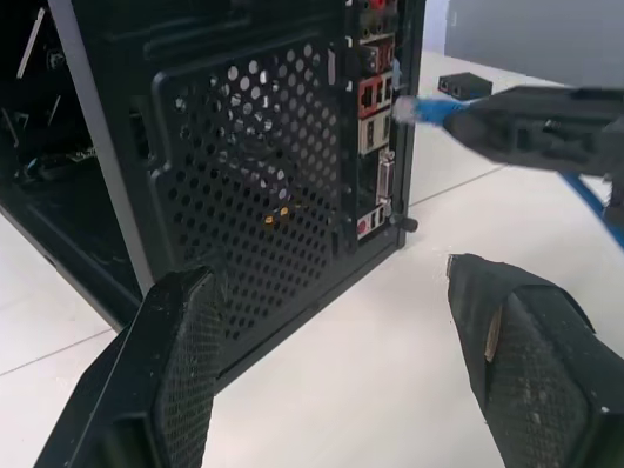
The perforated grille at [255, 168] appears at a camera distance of 8.1 inches.
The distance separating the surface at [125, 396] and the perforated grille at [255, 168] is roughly 6.1 inches.
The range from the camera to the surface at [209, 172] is 7.4 inches.
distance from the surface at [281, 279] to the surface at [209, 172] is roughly 3.2 inches
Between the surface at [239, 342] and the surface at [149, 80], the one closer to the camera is the surface at [149, 80].
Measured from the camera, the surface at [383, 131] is 10.7 inches away.
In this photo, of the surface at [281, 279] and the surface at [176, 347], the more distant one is the surface at [281, 279].
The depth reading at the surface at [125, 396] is 2.4 inches.
